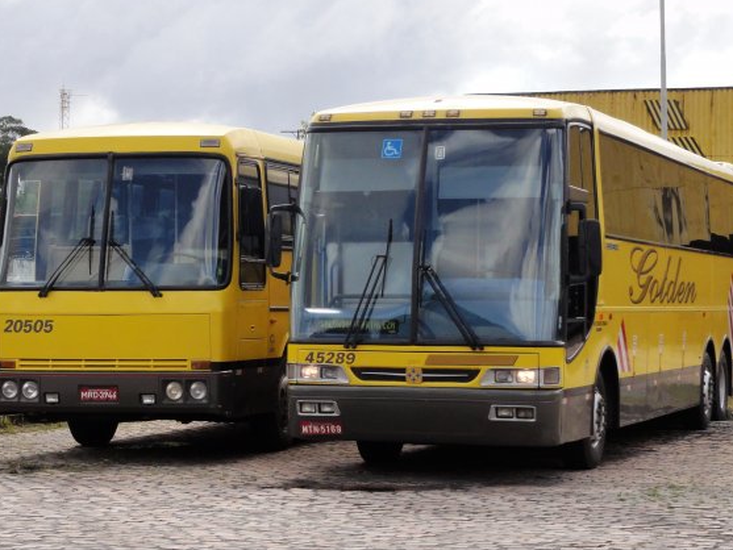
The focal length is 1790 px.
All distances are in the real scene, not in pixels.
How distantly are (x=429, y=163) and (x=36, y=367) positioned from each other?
4.31 m

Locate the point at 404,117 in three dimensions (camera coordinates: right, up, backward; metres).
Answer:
(0.32, 1.32, -14.98)

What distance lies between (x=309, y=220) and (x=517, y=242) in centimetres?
178

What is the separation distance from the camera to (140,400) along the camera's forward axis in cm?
1602

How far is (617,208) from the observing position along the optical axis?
16.4 meters

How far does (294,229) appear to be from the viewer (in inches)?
593

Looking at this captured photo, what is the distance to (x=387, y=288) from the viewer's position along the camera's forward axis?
1450 centimetres

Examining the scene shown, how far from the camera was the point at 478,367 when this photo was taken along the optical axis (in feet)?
46.6

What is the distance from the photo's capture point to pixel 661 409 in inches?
723

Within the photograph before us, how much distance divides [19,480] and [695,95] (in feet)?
110

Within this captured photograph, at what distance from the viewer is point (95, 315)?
16.2 metres

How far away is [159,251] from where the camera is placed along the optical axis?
16.2 metres

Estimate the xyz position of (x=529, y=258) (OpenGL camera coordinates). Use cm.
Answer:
(130, 13, -1426)

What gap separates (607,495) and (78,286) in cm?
551

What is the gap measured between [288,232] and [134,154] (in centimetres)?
224

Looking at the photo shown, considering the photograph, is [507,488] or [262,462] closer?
[507,488]

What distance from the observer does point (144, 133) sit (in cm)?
1656

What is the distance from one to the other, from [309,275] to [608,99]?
32574mm

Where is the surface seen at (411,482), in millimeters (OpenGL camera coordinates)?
(366, -1697, -14629)
